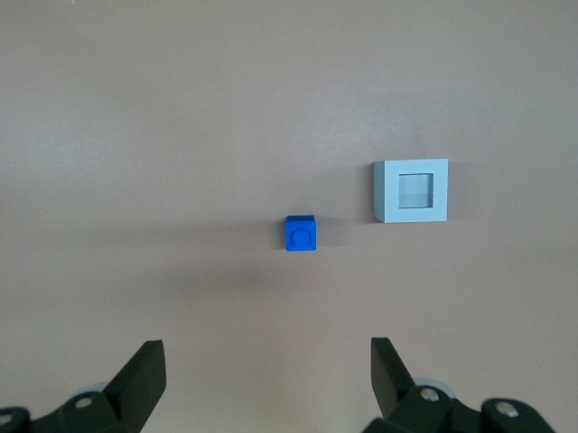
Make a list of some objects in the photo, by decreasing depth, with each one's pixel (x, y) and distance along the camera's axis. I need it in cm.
blue cube: [301, 234], 51.9 cm
light blue square block: [408, 190], 50.9 cm

